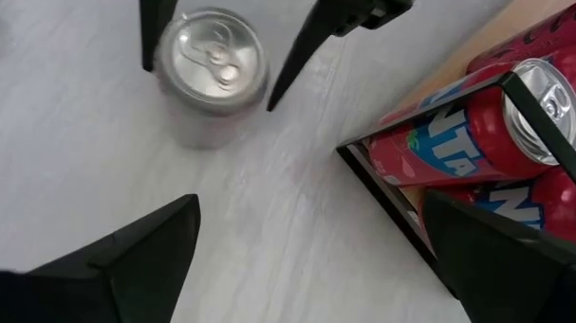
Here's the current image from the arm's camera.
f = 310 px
(1) In this image, which is closer: the point at (115, 153) or the point at (351, 170)?
Solution: The point at (115, 153).
(2) Estimate, in the real 3D scene, the distance from the point at (78, 227) to the point at (351, 170).
Solution: 0.238 m.
(3) how far away is the point at (78, 227) from the camera in this shot
Solution: 0.229 m.
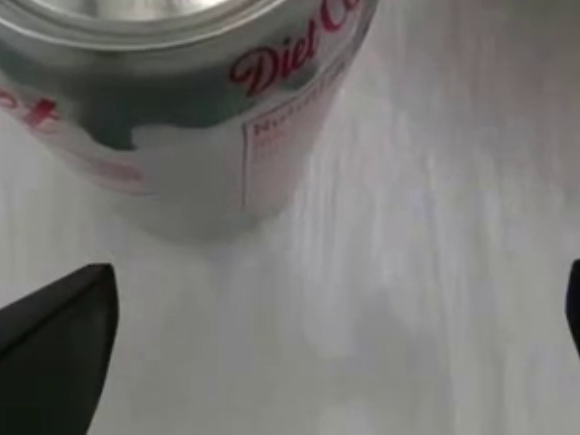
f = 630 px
(4) In this image, which is closer: the point at (165, 408) or the point at (72, 37)?
Solution: The point at (72, 37).
(5) Estimate, in the real 3D scene, the distance from the point at (165, 408) to the point at (397, 145).
Solution: 0.100 m.
(6) how far away is the point at (60, 250) from the camera in this shot
Solution: 0.175 m.
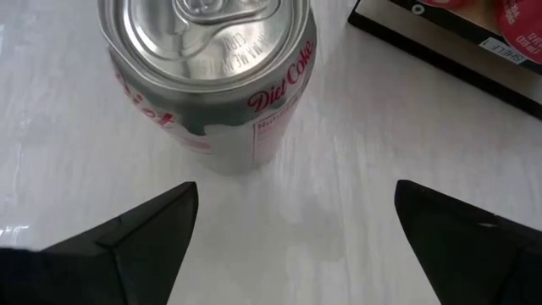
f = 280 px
(7) In this image, which is closer: the point at (192, 160) or the point at (465, 257)?
Solution: The point at (465, 257).
(8) Estimate, in the real 3D scene, the distance from the point at (465, 257) to the point at (412, 147).
Solution: 0.126 m.
(9) how far away is the point at (371, 88) from the camera in this shot
Solution: 0.195 m.
